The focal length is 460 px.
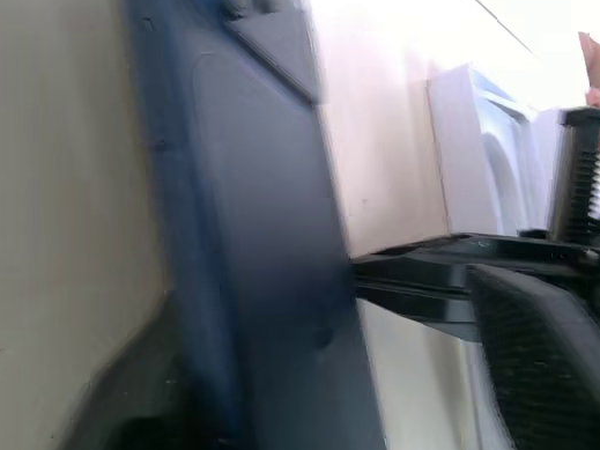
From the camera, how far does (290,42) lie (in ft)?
0.42

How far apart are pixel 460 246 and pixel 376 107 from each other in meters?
0.08

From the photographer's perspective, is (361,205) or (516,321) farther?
(361,205)

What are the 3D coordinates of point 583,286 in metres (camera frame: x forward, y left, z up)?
(0.137, -0.088, -0.019)

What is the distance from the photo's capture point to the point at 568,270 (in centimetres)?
13.8

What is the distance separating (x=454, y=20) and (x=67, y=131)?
262 mm

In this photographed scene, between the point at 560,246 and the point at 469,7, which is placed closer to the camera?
the point at 560,246

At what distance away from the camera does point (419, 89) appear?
22.7 cm

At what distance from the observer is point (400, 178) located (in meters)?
0.20

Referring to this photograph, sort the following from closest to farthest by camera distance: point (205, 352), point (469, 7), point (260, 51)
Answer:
point (205, 352)
point (260, 51)
point (469, 7)

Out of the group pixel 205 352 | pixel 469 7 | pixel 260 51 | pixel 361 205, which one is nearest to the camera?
pixel 205 352

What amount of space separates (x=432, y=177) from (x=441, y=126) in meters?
0.03

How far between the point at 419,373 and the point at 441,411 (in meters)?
0.02

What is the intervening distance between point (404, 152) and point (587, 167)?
7.2 cm

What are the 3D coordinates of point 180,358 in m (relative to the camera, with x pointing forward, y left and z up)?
(0.067, 0.017, -0.020)

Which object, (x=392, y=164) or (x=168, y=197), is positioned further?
(x=392, y=164)

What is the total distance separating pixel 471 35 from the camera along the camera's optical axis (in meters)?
0.30

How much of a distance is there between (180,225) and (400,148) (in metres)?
0.15

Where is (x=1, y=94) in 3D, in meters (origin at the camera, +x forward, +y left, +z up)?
(0.083, 0.054, 0.024)

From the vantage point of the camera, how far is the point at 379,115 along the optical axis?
0.19 m

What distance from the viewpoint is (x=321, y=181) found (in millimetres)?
136

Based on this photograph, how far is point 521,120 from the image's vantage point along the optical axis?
0.944ft

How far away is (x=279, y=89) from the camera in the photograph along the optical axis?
0.379ft
